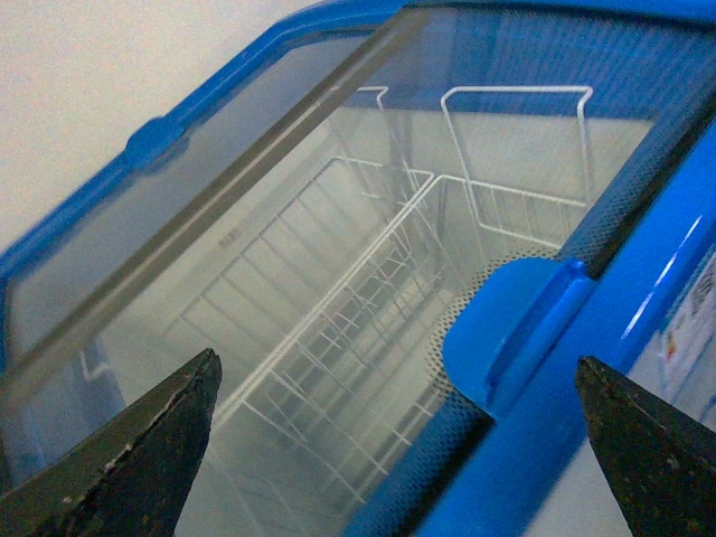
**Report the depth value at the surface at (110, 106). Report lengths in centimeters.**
58.0 cm.

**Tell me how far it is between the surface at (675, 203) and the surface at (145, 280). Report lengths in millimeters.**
I'd say 336 mm.

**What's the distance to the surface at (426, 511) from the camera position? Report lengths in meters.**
Somewhere near 0.176 m.

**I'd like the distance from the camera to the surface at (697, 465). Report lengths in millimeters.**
About 69 mm.

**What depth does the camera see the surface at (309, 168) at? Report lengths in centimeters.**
Roughly 67.9 cm from the viewpoint.

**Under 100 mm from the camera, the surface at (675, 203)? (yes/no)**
no

